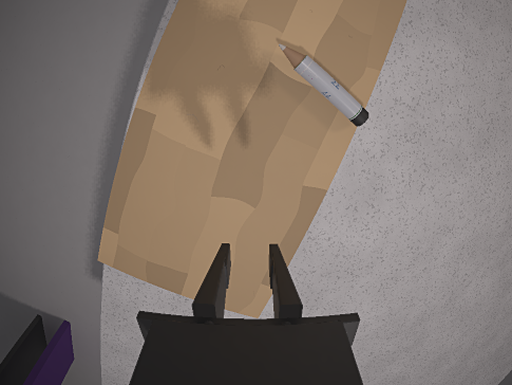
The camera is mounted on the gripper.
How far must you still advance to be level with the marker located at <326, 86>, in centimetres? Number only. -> 8.2
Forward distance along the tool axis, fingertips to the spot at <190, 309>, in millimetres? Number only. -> 83
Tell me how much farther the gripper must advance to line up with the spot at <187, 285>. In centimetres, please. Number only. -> 8.5
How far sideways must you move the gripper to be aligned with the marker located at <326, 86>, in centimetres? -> 6.5 to the right
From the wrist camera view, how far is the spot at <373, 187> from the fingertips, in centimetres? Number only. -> 15.9
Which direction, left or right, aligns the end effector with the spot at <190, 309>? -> left
